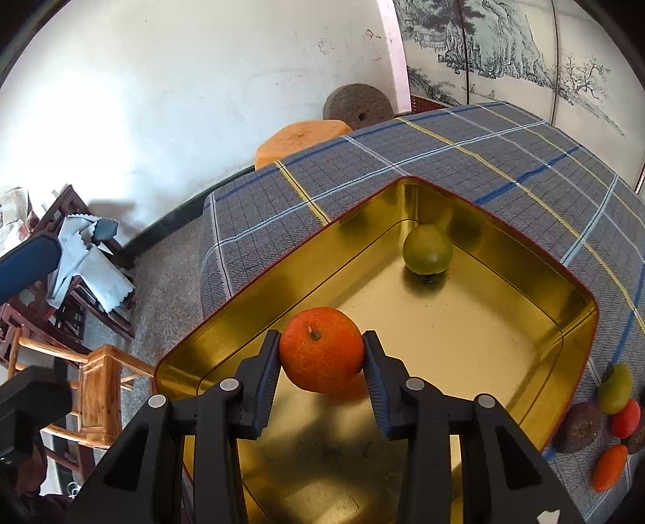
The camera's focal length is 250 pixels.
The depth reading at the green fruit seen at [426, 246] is 15.5 cm.
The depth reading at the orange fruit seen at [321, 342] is 10.0 cm.
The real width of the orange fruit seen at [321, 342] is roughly 3.7 cm.
